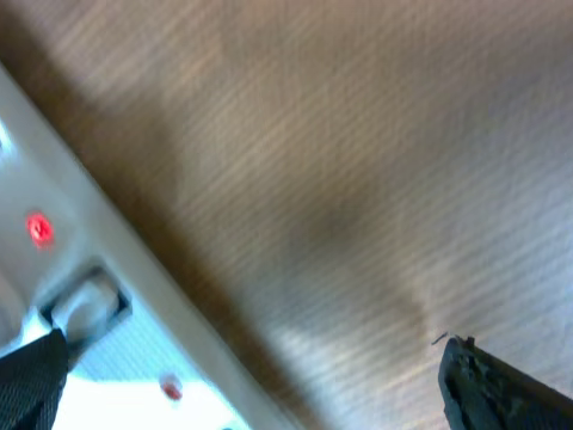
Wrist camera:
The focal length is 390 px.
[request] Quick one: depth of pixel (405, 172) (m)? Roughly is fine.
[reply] 0.10 metres
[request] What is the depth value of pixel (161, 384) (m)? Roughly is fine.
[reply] 0.10 metres
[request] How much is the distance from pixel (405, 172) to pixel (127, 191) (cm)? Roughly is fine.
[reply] 8 centimetres
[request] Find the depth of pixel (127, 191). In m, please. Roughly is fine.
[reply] 0.11 metres
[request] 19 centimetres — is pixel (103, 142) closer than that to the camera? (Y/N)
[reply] Y
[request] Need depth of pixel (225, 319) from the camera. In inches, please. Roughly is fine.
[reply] 4 inches
